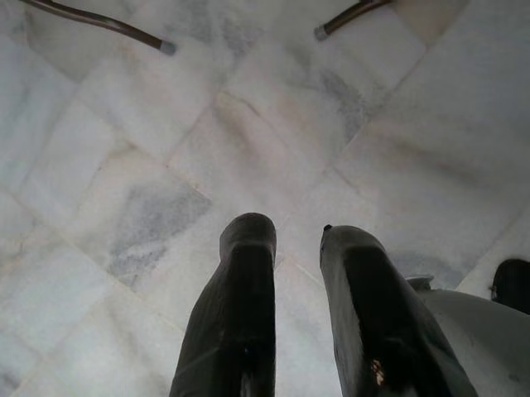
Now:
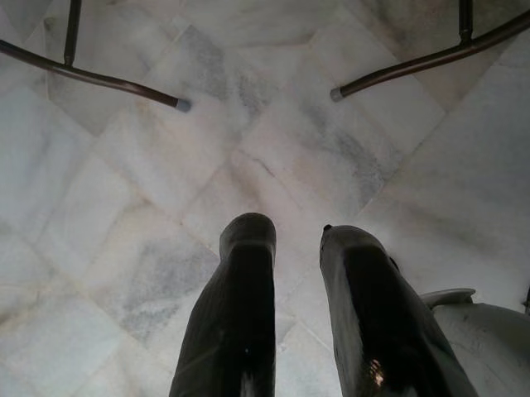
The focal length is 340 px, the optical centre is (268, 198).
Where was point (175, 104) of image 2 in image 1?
[159, 46]
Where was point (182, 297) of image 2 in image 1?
[170, 239]
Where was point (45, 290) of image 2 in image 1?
[28, 240]
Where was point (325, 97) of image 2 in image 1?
[309, 36]
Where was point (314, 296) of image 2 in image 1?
[301, 231]
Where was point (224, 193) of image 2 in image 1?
[210, 134]
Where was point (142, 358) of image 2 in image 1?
[130, 302]
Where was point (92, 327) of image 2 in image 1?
[78, 275]
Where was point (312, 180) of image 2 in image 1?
[298, 118]
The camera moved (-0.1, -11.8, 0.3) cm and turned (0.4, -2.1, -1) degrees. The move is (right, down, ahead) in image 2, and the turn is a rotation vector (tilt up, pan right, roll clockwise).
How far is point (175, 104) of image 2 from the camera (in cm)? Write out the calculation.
In image 1: (159, 46)
Lens distortion: small
Without the rotation = (159, 46) rotated by (-0.4, 2.1, 1) degrees = (175, 49)
Parallax in y = 49 - 104 = -55 px
Pixels from centre = 49 - 198 = -149 px
Depth = (focal length · move down - pixels from centre · move ahead) / parallax = (340 · (-11.8) - (-149) · 0.3) / (-55) = (-4012 - (-44.7)) / (-55) = -3967.3 / (-55) = 72.1 cm
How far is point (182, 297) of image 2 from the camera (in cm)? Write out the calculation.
In image 1: (170, 239)
Lens distortion: small
Without the rotation = (170, 239) rotated by (-0.4, 2.1, 1) degrees = (183, 239)
Parallax in y = 239 - 297 = -58 px
Pixels from centre = 239 - 198 = 41 px
Depth = (focal length · move down - pixels from centre · move ahead) / parallax = (340 · (-11.8) - 41 · 0.3) / (-58) = (-4012 - 12.3) / (-58) = -4024.3 / (-58) = 69.4 cm
